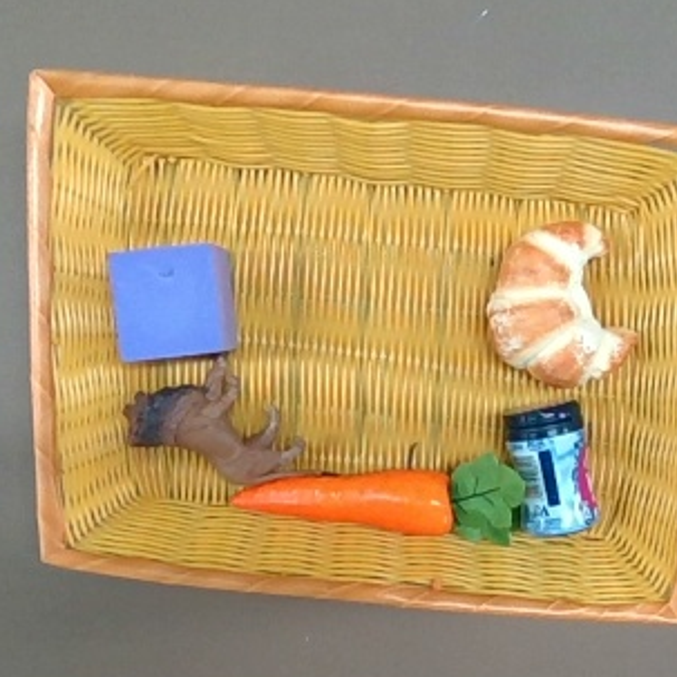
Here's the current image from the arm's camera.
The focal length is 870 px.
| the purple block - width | 2.6 in |
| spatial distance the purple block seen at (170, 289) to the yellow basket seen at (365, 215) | 5.1 in |
